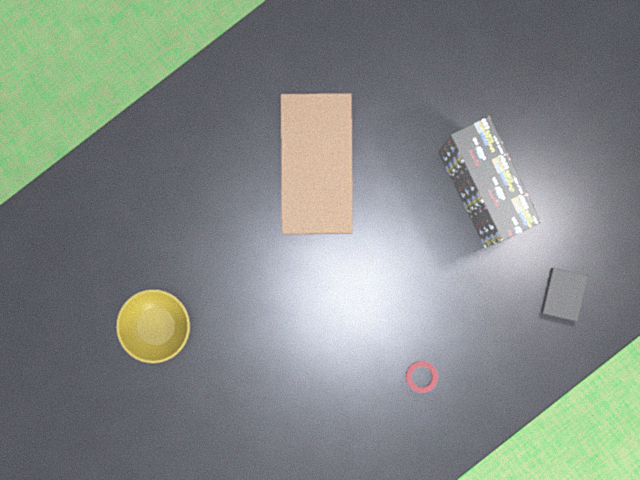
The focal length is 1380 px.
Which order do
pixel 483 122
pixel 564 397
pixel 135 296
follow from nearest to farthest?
1. pixel 483 122
2. pixel 135 296
3. pixel 564 397

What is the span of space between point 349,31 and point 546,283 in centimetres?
49.2

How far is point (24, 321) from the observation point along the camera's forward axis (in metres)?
2.105

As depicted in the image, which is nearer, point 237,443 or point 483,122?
point 483,122

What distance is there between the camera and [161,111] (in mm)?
2121

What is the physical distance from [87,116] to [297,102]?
0.994m

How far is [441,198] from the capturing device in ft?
6.935

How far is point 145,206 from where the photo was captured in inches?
83.23

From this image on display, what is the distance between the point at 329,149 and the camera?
6.848 feet

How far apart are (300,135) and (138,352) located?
41.0cm

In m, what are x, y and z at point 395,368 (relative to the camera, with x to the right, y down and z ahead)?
(0.115, 0.196, 2.101)

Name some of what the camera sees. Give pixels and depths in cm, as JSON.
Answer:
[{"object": "box", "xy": [488, 183], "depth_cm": 190.4}]

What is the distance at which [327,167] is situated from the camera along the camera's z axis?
2086mm

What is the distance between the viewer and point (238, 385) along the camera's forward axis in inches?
82.68

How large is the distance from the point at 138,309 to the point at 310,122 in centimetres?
38.7

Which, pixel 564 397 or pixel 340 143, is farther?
pixel 564 397

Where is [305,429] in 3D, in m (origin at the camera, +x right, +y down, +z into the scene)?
(-0.022, 0.289, 2.097)

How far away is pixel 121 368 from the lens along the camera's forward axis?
2.102m
